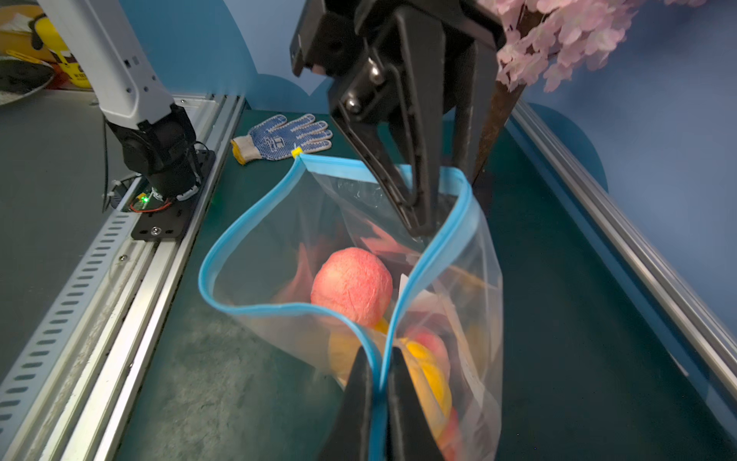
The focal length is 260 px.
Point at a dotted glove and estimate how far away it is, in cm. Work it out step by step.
Position in the image: (270, 141)
Endpoints: (233, 147), (327, 126)
Size in pixels = √((327 − 233)² + (147 − 126)²) = 96 px
True size ≈ 23.2 cm
Distance = focal length × true size ÷ size in pixels = 260 × 23.2 ÷ 96 = 62.8 cm
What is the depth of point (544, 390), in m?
0.348
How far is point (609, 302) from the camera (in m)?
0.449
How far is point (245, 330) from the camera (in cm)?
34.8
